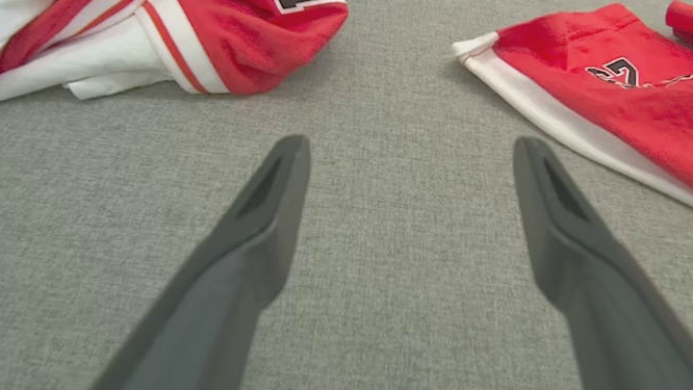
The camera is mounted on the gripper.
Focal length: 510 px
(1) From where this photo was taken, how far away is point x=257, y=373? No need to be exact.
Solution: 16 centimeters.
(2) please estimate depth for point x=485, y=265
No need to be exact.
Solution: 19 centimeters.
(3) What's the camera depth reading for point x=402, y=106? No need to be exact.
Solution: 24 centimeters.
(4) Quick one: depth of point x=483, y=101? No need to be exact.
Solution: 24 centimeters.
